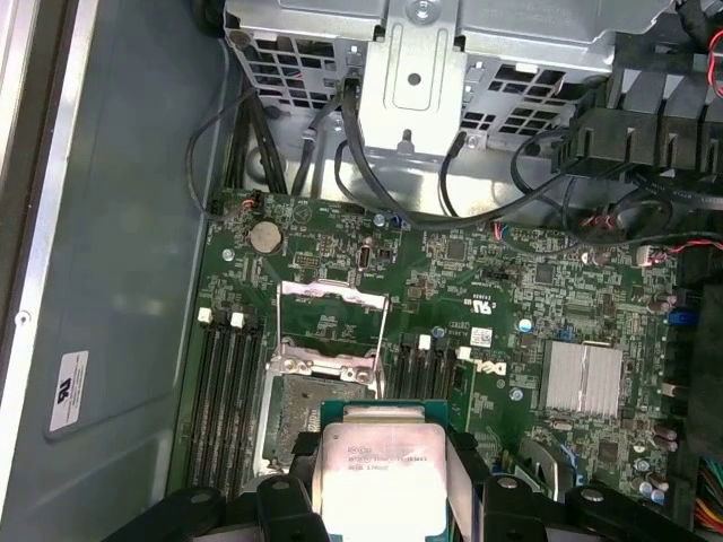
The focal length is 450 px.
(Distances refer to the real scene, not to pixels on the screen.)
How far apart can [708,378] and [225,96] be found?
33.6 centimetres

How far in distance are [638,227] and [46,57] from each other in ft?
1.076

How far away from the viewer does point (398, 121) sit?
8.38 inches

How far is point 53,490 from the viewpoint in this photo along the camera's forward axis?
0.177 m

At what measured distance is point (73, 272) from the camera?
164 millimetres

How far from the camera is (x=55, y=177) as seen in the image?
0.145 metres

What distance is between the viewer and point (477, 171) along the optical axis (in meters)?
0.307

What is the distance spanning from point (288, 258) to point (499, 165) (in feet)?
0.516

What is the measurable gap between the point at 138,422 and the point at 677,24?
33.7cm

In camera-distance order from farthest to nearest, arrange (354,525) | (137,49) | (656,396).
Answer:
(656,396) > (137,49) > (354,525)

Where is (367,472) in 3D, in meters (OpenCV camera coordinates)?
(0.003, 0.067, 0.151)

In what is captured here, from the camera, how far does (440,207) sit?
1.000 feet

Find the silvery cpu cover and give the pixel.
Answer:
[330, 296]

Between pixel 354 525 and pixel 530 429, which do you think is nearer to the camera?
pixel 354 525

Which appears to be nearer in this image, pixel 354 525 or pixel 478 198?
pixel 354 525

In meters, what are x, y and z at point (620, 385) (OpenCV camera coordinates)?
(0.165, 0.069, 0.280)

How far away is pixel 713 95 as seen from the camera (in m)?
0.215

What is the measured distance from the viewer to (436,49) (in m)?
0.215
